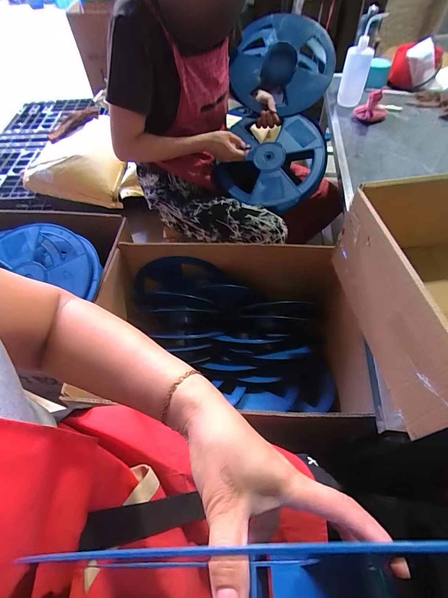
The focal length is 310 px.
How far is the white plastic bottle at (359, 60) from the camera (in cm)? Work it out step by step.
Edge pixels: (373, 15), (344, 107)
Physical span ≈ 37.7 cm
Apparent span = √((373 - 344)² + (107 - 15)²) = 96 px
Depth = focal length · physical span / apparent span = 310 · 37.7 / 96 = 121.7 cm
